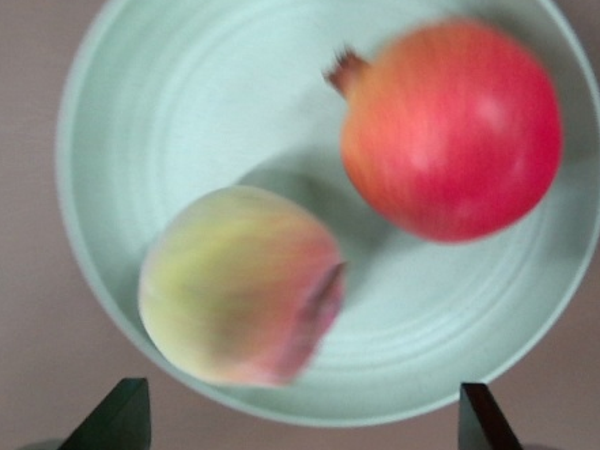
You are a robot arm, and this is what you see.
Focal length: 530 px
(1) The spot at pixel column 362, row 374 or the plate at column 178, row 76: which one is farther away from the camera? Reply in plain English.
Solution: The more distant is the spot at pixel column 362, row 374.
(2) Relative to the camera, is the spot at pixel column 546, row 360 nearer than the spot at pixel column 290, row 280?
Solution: no
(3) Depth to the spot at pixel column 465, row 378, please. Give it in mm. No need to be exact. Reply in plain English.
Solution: About 247 millimetres.
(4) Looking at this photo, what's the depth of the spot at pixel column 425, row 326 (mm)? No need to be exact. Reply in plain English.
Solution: Close to 253 millimetres.
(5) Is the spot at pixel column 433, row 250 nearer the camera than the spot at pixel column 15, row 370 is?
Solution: yes
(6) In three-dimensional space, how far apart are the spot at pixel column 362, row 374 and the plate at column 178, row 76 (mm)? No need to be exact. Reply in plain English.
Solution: About 164 millimetres apart.
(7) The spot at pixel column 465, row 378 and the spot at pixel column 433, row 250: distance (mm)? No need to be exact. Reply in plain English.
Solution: I get 63 millimetres.
